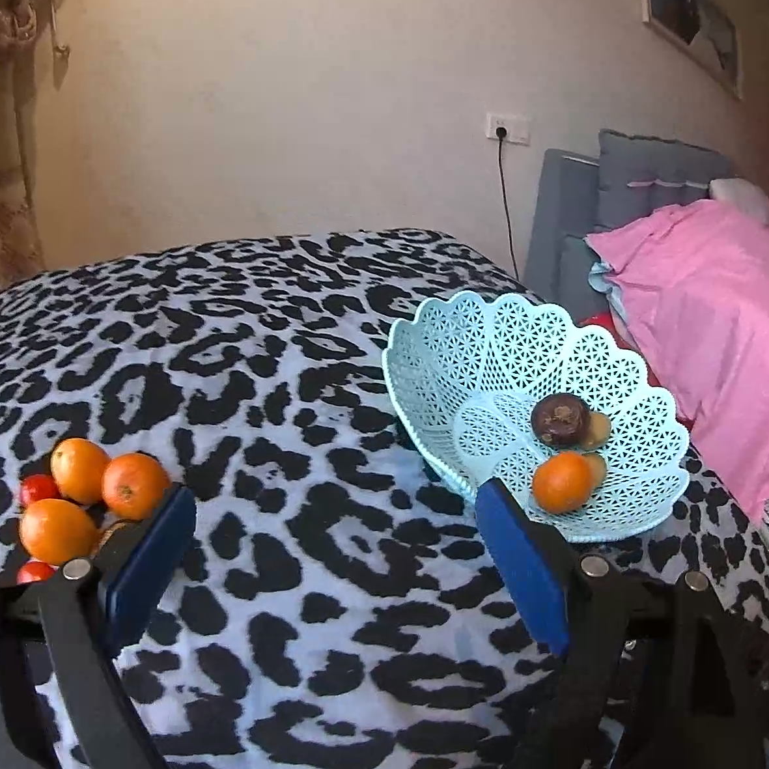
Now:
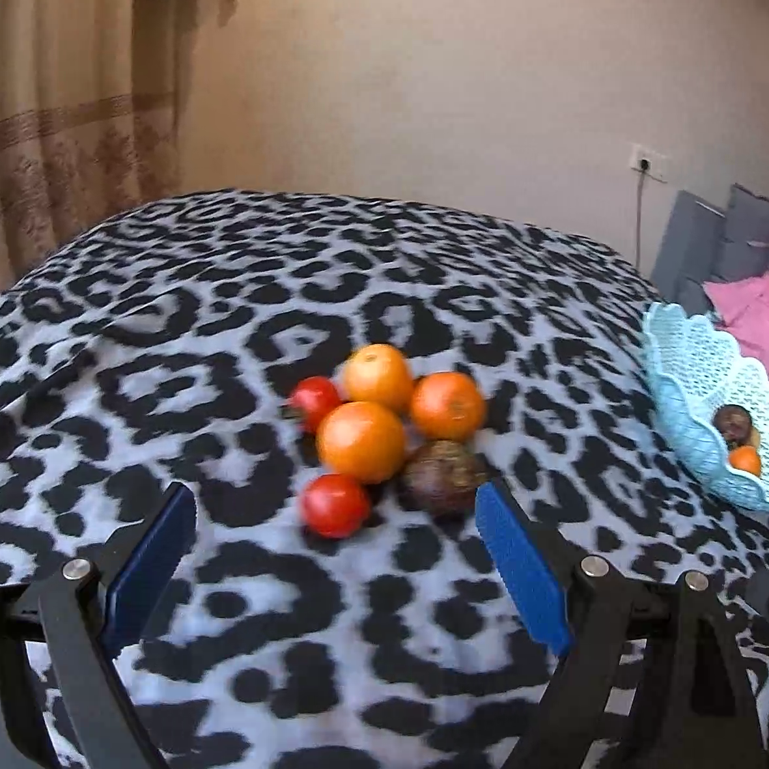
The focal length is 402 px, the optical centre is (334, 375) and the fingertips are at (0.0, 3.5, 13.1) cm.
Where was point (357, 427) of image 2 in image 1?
[39, 522]
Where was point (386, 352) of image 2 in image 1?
[73, 446]
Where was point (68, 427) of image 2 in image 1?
out of view
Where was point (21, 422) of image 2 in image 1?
out of view
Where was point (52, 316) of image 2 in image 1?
out of view
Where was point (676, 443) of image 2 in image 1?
[439, 472]
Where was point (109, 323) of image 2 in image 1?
out of view
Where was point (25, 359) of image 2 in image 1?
out of view
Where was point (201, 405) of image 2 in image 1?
out of view
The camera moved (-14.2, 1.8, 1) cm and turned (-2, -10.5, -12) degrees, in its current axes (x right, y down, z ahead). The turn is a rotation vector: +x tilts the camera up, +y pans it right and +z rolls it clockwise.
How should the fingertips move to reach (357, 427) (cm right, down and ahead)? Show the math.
Match in image 1: (39, 522)
Lens distortion: too large to triangulate
Estimated depth ≈ 16.8 cm
Right of the camera = (x − centre x) × depth ÷ focal length = (357 − 334) × 16.8 ÷ 402 = 1.0 cm
Down from the camera = (y − centre y) × depth ÷ focal length = (427 − 375) × 16.8 ÷ 402 = 2.2 cm
Offset = (right, down, depth) − fingertips = (1.0, 2.2, 16.8) − (0.0, 3.5, 13.1) = (1.0, -1.3, 3.7) cm
Between the fingers? no
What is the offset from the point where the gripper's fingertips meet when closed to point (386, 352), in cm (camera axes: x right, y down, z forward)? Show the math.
Match in image 1: (73, 446)
Lens distortion: too large to triangulate
Estimated depth ≈ 20.5 cm
Right of the camera = (x − centre x) × depth ÷ focal length = (386 − 334) × 20.5 ÷ 402 = 2.7 cm
Down from the camera = (y − centre y) × depth ÷ focal length = (352 − 375) × 20.5 ÷ 402 = -1.2 cm
Offset = (right, down, depth) − fingertips = (2.7, -1.2, 20.5) − (0.0, 3.5, 13.1) = (2.7, -4.7, 7.4) cm
Between the fingers? no
